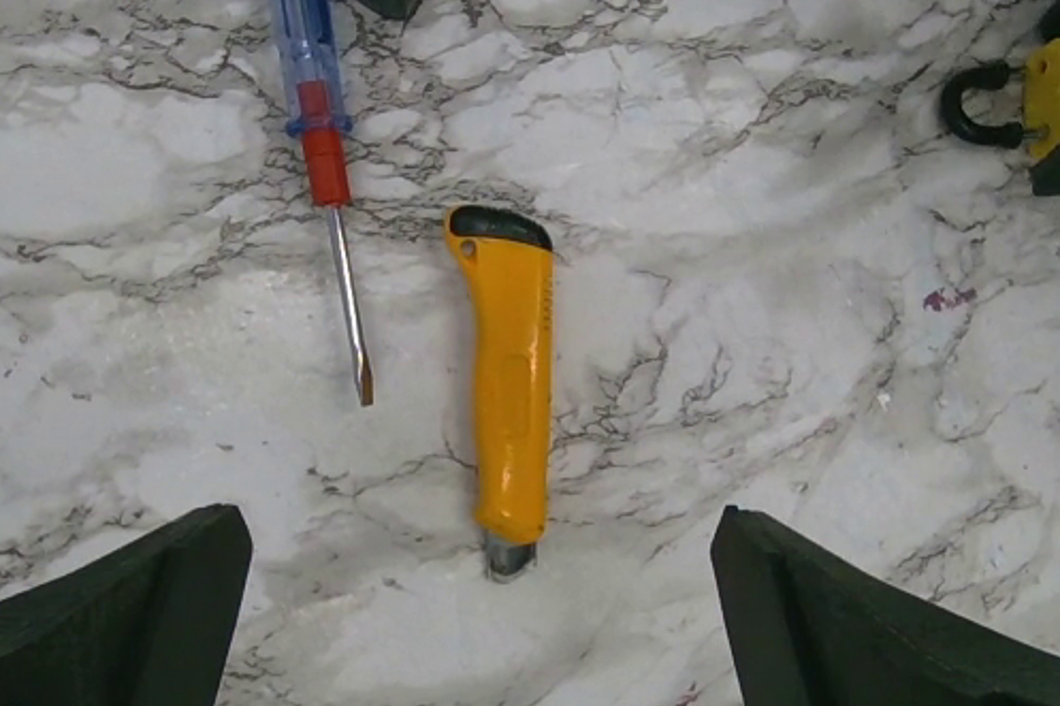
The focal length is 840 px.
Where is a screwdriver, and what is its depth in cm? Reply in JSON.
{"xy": [308, 67], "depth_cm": 28.6}
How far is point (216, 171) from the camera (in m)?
0.303
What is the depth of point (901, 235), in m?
0.348
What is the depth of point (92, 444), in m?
0.308
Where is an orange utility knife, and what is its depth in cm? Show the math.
Position in the image: (502, 248)
Edge pixels: (495, 209), (533, 556)
Apparent size = √((533 − 495)² + (556 − 209)²) = 349 px
Actual size ≈ 13.6 cm
Depth = focal length × actual size / apparent size = 840 × 13.6 / 349 = 32.7 cm
